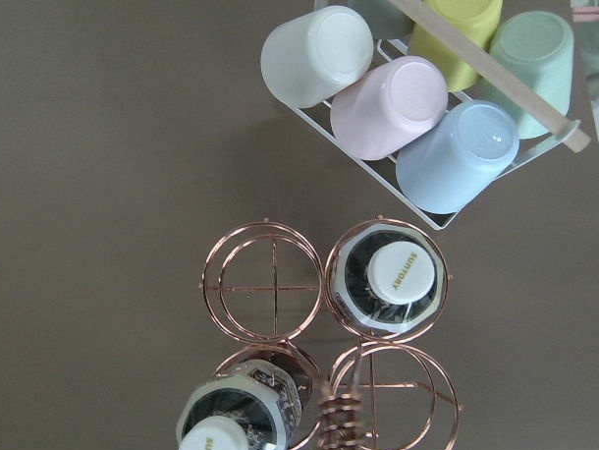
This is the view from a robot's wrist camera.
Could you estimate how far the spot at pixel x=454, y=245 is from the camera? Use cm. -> 47.9 cm.
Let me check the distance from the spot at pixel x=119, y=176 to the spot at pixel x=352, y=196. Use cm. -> 24.8 cm.
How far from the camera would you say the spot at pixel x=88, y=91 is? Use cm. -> 49.8 cm.
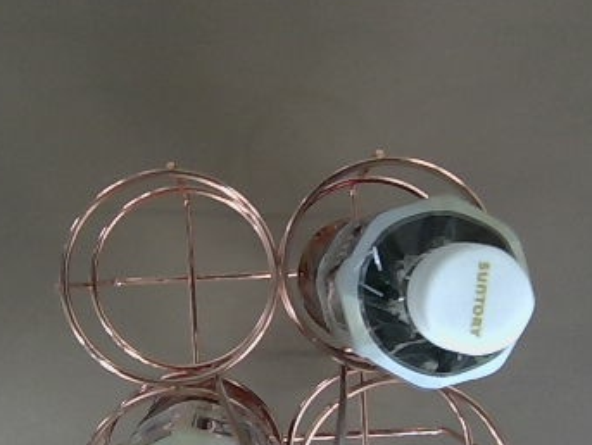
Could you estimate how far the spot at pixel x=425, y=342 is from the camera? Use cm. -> 24.8 cm.
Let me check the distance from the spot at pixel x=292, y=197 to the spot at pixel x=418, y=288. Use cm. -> 28.4 cm.
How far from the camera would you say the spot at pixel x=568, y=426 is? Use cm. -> 50.3 cm.
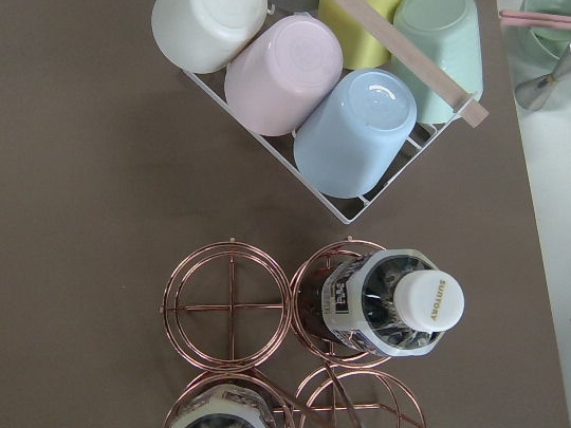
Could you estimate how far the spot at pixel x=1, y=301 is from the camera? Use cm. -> 42.7 cm.
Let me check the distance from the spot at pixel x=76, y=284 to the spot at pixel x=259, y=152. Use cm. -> 20.3 cm.
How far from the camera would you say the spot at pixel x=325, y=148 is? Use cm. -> 37.5 cm.
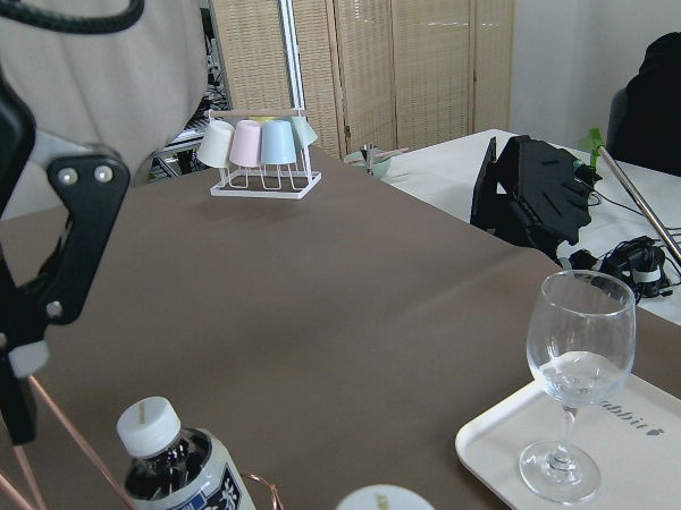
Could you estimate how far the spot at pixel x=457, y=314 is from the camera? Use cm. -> 71.0 cm.
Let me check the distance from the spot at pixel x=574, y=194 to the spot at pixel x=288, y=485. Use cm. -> 76.2 cm.
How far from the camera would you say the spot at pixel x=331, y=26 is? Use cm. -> 179.2 cm.
